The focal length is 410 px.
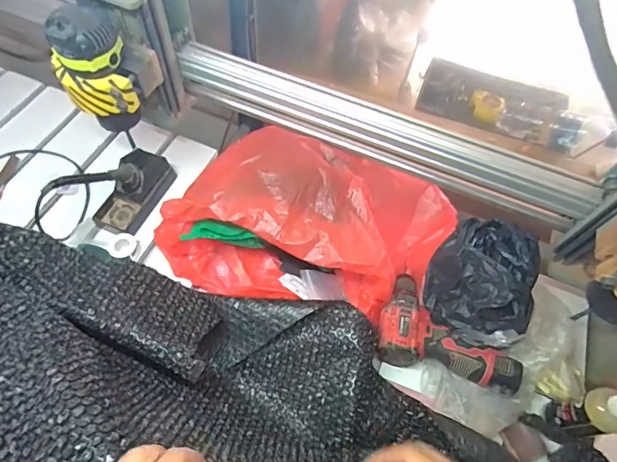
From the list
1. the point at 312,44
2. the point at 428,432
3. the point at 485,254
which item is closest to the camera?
the point at 428,432

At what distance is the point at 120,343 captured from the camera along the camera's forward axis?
0.494 metres

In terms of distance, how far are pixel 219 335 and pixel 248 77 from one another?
43.5 centimetres

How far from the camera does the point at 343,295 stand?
0.643 meters

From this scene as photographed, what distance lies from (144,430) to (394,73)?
0.919 meters

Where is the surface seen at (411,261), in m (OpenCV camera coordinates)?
(0.176, 0.052, 0.696)

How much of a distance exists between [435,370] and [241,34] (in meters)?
0.639

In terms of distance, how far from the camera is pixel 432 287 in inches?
24.67

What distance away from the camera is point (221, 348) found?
1.911 ft

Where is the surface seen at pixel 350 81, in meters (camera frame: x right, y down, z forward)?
(0.097, -0.346, 0.941)

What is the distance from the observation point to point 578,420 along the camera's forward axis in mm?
514

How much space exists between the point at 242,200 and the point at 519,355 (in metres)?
0.469

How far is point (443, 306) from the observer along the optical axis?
2.034 feet

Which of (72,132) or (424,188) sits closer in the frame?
(424,188)

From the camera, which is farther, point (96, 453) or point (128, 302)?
point (128, 302)

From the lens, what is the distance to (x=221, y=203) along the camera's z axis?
1.820ft

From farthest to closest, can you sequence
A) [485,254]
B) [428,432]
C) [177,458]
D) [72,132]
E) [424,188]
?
[72,132] > [424,188] > [485,254] > [428,432] > [177,458]

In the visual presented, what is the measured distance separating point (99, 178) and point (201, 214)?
0.186 m

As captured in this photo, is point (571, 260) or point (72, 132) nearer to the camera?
point (571, 260)

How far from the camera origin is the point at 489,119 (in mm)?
882

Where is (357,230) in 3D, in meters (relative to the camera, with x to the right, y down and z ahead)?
(0.070, 0.000, 0.584)

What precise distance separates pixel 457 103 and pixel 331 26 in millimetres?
342

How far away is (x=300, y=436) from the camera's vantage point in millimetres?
536
